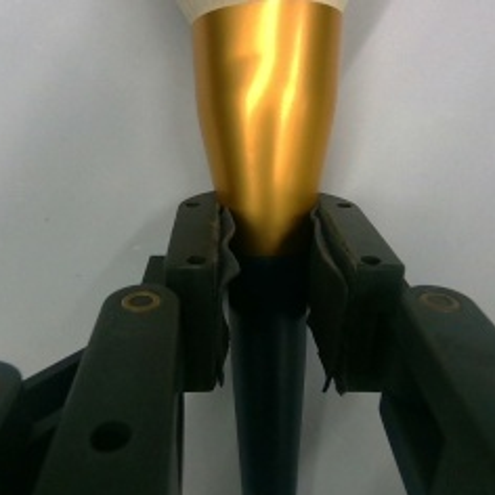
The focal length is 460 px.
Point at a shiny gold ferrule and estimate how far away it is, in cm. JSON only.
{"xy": [267, 42], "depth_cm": 7.6}
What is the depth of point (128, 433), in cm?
5.0
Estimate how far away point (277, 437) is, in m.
0.096
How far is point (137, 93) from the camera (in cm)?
10.8
